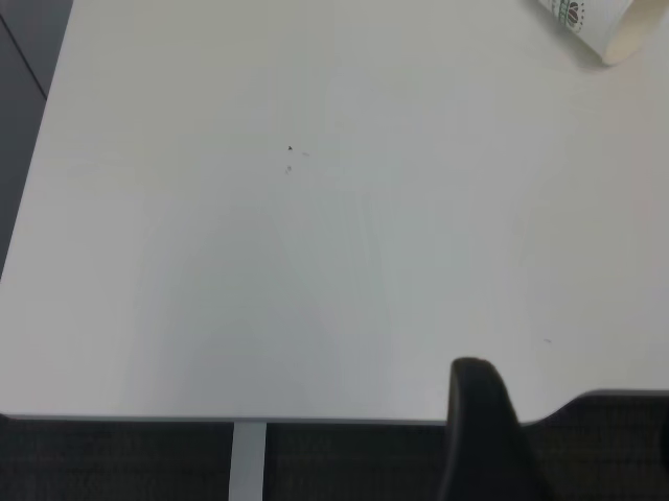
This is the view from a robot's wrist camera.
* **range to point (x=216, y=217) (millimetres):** 525
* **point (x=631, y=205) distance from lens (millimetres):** 542
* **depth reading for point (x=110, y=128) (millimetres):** 561
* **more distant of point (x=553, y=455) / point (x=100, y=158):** point (x=553, y=455)
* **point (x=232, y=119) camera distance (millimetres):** 569
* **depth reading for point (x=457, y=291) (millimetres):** 502
